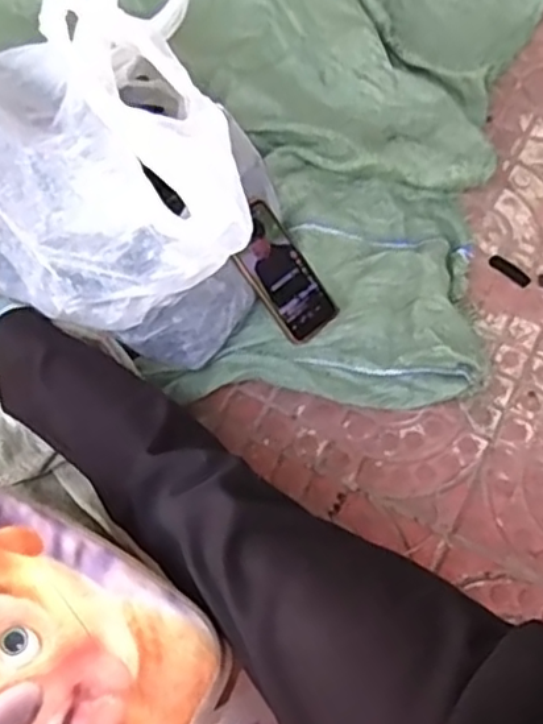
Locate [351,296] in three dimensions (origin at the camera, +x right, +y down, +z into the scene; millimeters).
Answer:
(97, -77, 911)

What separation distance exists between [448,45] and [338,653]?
925 mm

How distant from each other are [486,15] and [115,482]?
86.4cm

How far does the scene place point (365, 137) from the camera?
1.01 m

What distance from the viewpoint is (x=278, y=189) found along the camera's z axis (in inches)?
36.43

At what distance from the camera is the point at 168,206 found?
2.410 feet

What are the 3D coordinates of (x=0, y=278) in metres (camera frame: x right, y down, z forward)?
(-0.285, -0.084, 0.793)

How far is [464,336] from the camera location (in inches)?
34.85

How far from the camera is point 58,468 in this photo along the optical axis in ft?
2.66

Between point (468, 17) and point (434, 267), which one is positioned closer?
point (434, 267)

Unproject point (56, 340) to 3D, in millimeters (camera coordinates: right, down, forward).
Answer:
(-215, -19, 747)

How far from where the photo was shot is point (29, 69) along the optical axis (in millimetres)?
940

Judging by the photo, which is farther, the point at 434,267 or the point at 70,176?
the point at 434,267

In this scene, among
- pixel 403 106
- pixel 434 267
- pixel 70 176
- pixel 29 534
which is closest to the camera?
pixel 29 534

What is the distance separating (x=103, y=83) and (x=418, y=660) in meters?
0.59

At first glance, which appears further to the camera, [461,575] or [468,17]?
[468,17]

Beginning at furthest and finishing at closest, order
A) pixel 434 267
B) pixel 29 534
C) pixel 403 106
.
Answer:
pixel 403 106
pixel 434 267
pixel 29 534

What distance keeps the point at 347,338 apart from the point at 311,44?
0.41m

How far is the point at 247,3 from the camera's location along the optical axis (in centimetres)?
102.8

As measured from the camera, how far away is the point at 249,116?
96.9 cm

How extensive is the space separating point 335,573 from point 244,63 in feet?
2.52

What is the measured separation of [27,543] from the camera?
21.15 inches

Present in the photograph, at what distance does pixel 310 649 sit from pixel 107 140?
491 mm
